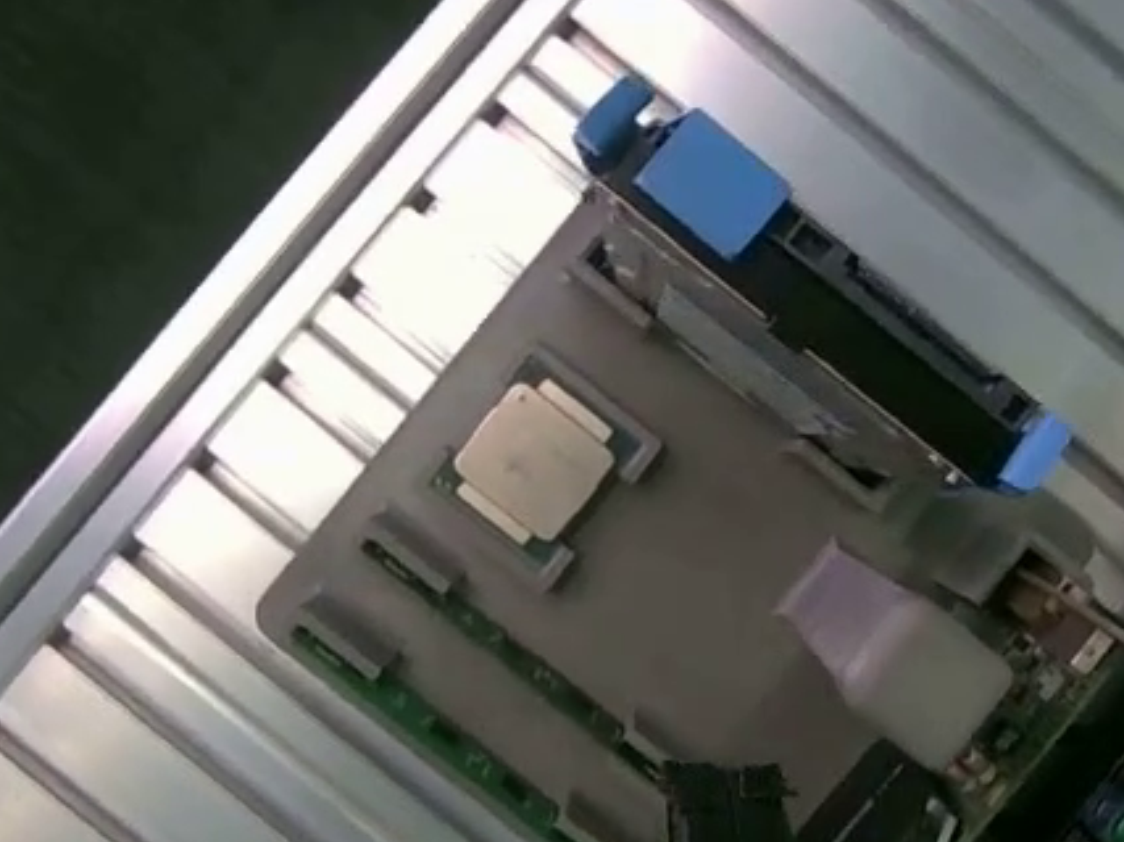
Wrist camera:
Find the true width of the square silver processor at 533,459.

Looks like 4.4 cm.

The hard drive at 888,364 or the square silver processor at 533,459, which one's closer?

The closer one is the hard drive.

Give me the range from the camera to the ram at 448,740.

Maybe 33.9 cm.

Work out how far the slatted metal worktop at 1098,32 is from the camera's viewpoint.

Roughly 37.5 cm.

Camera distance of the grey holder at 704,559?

The grey holder at 704,559 sits about 35.8 cm away.

